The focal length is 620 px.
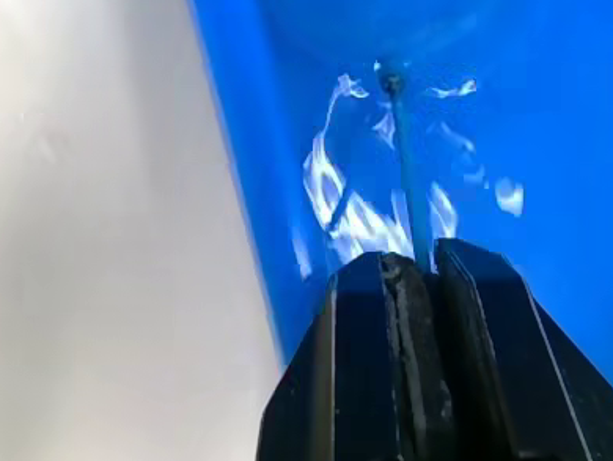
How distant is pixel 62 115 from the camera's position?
15.4 cm

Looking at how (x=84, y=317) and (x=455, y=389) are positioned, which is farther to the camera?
(x=84, y=317)

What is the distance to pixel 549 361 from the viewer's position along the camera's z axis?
0.06m

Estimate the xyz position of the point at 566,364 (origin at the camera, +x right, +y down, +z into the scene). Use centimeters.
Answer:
(2.7, 1.4, 6.1)

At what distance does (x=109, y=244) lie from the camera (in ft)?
0.48

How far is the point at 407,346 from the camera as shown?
0.216ft

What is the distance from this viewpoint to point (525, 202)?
0.14 meters

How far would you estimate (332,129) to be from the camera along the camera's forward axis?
0.419 ft

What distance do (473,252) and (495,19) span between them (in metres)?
0.08

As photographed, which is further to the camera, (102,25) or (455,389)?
(102,25)

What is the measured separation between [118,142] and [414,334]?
0.10 m

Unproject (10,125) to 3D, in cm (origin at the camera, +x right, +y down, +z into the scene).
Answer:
(-7.0, -2.5, 15.4)

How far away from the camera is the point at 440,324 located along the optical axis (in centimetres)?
7.1

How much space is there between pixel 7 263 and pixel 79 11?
0.203ft

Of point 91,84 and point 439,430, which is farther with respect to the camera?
point 91,84

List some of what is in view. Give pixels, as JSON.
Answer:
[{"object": "net", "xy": [404, 167]}]

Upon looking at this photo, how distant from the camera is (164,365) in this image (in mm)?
143
